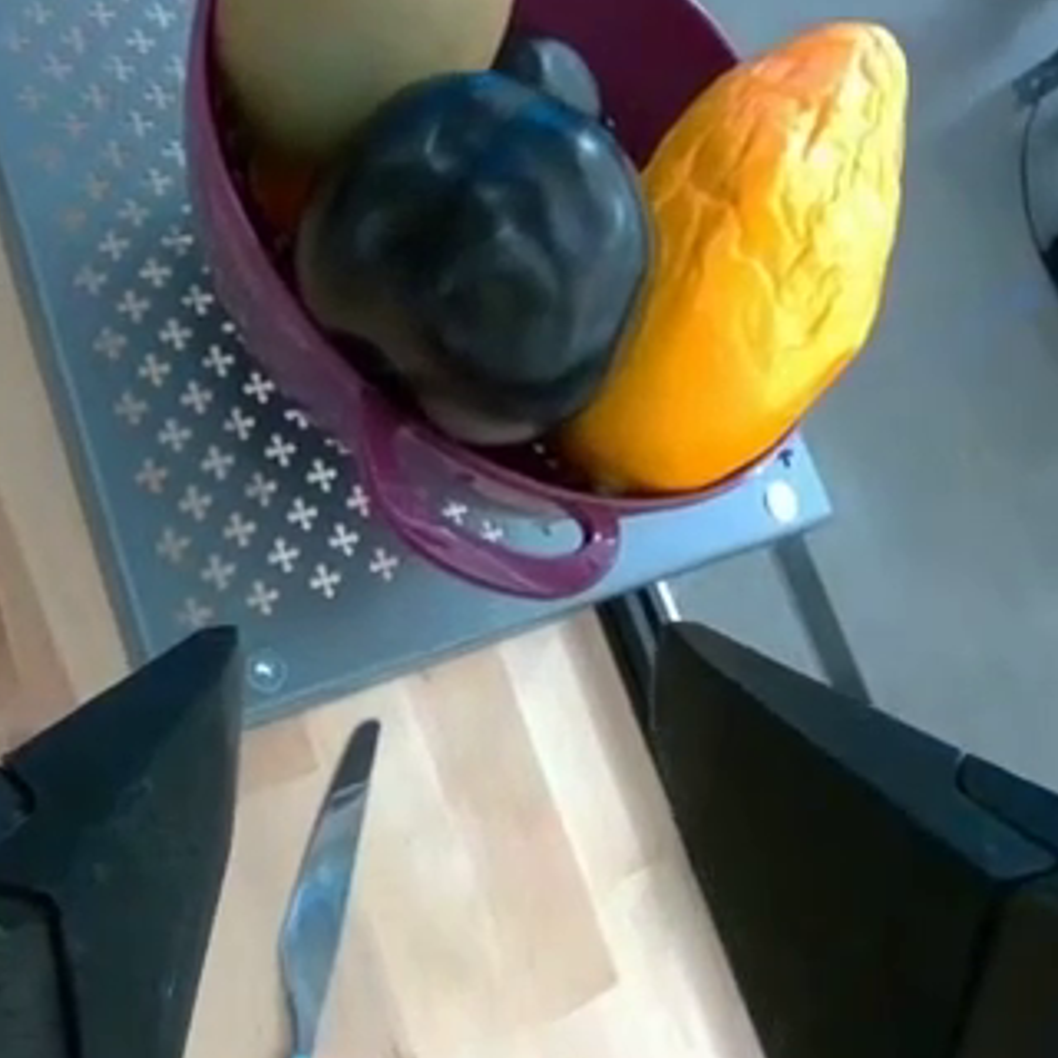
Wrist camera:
Prompt: How far does the purple bowl lie from the point of view of this shot? I need it in m.
Response: 0.172

Prompt: As seen in the photo, which lies farther from the camera: the long orange fruit or the thin silver utensil?
Response: thin silver utensil

Prompt: For a two-finger grasp, how wide is the near-black round? I need it in m.
Response: 0.050

